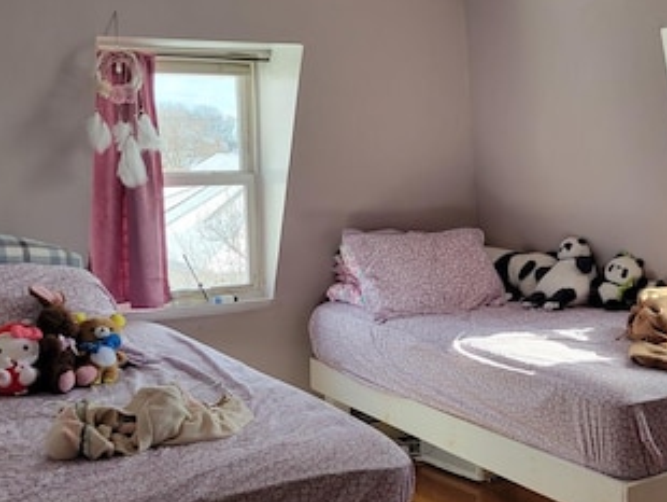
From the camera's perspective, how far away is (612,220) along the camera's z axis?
425 centimetres

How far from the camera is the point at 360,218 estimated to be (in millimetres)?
4750

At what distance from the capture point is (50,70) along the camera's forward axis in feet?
13.3

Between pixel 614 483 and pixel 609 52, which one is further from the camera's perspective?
pixel 609 52

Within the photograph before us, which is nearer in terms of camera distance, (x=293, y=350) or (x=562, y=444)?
(x=562, y=444)

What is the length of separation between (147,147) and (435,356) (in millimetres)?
1463

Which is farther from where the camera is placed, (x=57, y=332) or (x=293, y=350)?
(x=293, y=350)

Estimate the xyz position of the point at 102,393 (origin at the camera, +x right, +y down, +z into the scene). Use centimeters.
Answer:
(-68, 42, 311)

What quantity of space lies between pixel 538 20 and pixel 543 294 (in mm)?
1168

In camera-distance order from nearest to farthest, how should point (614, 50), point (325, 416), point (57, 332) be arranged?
point (325, 416) → point (57, 332) → point (614, 50)

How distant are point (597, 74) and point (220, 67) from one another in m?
1.62

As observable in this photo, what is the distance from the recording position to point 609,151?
4.21 m

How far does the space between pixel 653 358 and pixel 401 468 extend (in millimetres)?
1140

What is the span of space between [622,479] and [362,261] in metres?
1.77

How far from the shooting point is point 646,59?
13.0 ft

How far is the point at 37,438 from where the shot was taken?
266 centimetres

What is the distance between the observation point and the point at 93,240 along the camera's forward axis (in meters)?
4.35

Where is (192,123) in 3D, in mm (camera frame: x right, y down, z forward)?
(-601, -541, 4614)

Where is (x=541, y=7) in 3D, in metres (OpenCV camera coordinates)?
(0.88, -1.03, 4.44)

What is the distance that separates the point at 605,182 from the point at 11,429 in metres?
2.58

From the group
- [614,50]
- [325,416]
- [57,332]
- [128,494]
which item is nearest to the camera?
[128,494]

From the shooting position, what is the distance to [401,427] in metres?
3.96

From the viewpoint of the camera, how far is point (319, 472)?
2352mm
